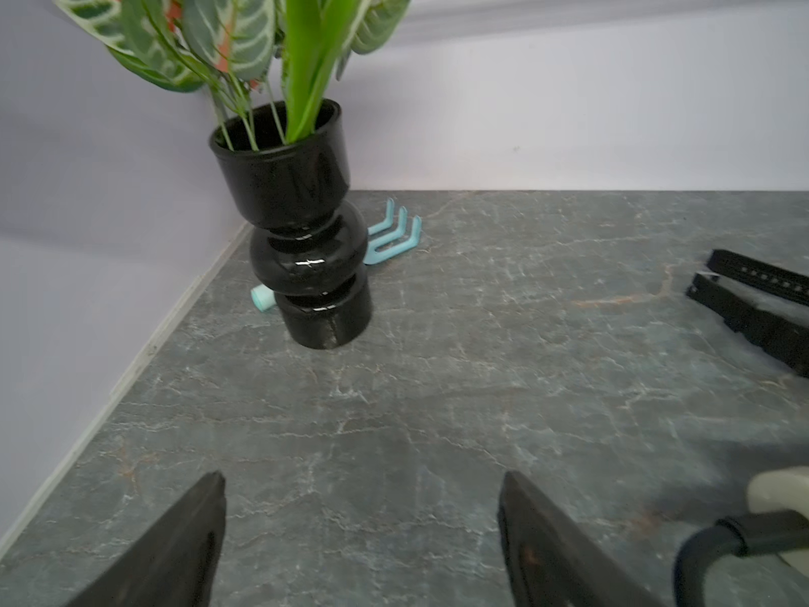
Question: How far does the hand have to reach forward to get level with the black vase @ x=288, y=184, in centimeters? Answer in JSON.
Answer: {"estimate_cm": 17.4}

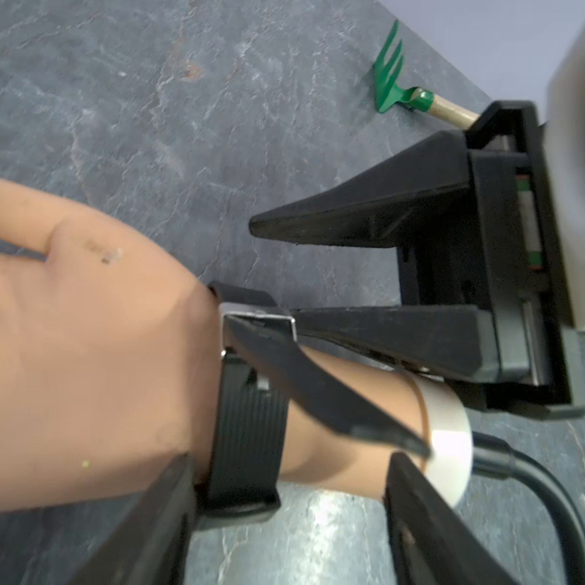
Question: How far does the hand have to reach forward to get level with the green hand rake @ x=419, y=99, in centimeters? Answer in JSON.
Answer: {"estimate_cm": 30.6}

